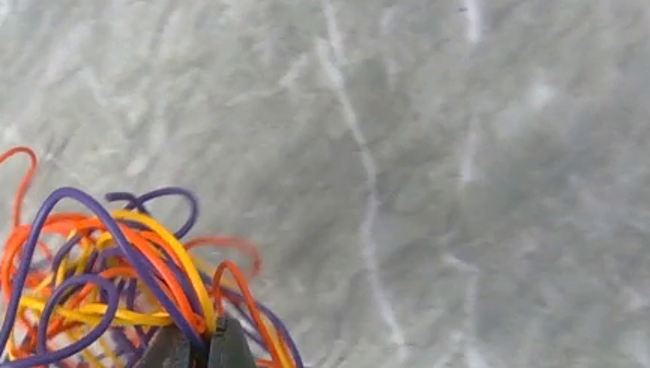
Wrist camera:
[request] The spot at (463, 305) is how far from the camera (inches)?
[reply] 8.6in.
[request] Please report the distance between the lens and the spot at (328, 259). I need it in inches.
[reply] 8.9in.
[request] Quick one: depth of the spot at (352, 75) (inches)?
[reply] 8.9in.
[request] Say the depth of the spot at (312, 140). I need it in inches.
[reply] 9.0in.
